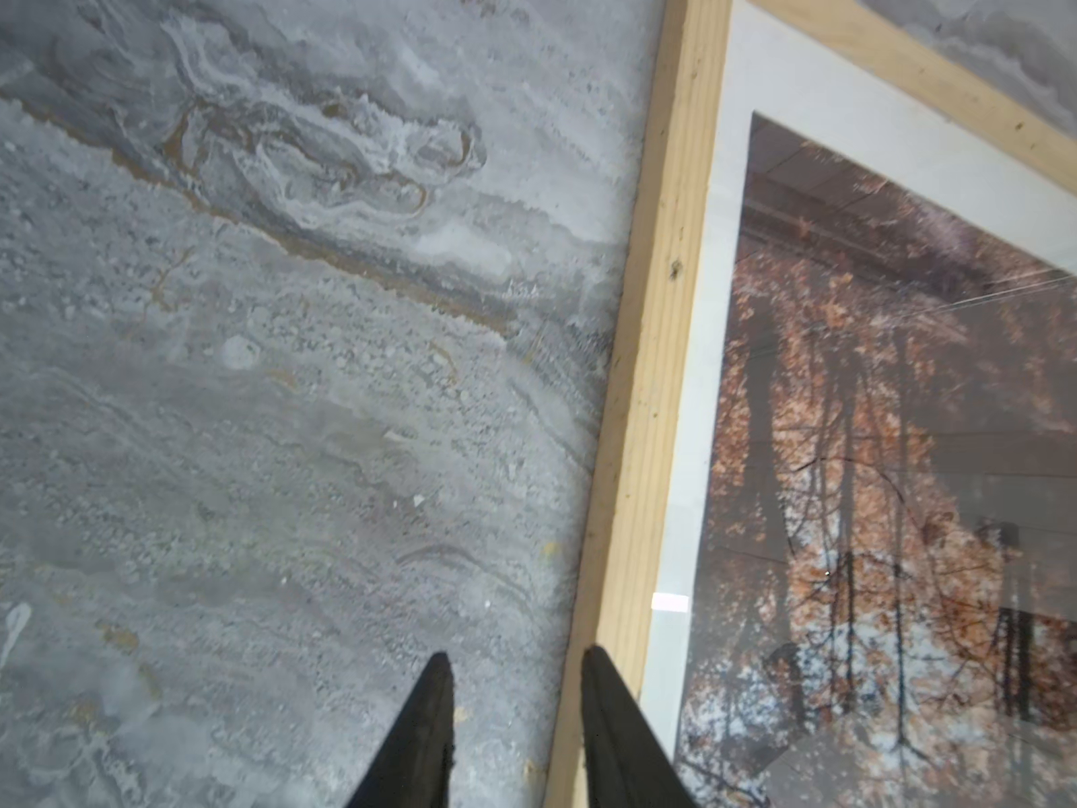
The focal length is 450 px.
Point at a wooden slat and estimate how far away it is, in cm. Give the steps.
Location: (648, 355)
Endpoints: (606, 398), (677, 409)
Size in pixels = sqrt((677 - 606)^2 + (409 - 398)^2) = 72 px
True size ≈ 2.6 cm
Distance = focal length * true size / size in pixels = 450 * 2.6 / 72 = 16.2 cm
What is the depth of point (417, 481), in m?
0.154
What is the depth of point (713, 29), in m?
0.182
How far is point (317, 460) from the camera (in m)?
0.146
